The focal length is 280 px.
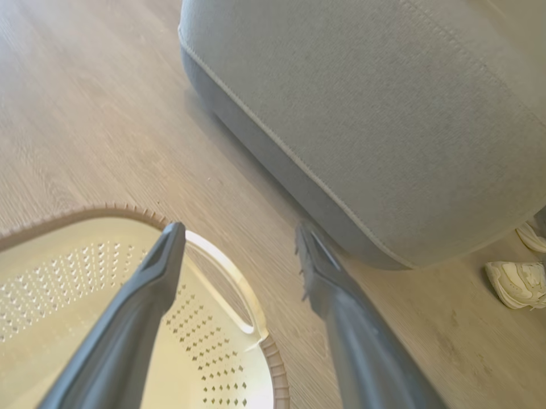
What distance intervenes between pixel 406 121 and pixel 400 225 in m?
0.134

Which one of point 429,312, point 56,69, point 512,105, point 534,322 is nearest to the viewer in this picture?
point 512,105

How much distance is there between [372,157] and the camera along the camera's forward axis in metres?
0.354

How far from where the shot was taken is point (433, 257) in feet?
1.319

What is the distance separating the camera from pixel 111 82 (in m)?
0.477

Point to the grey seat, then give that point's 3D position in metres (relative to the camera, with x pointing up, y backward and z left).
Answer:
(369, 113), at (0.107, -0.334, -0.113)

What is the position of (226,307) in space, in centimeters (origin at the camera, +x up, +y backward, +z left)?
(-8.7, -23.5, 4.0)

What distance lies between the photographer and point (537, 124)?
27.7 cm

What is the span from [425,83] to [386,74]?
1.62 inches

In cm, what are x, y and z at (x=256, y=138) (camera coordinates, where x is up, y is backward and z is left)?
(11.0, -45.8, 2.9)

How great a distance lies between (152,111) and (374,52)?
38.0 centimetres

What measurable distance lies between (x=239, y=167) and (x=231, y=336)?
1.101 ft

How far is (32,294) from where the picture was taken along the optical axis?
8.51 inches

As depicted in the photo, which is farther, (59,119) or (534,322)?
(534,322)

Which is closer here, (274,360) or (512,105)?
(274,360)

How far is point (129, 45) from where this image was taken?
0.552 metres

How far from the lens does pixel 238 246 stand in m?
0.432

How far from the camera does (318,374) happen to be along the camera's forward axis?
390mm
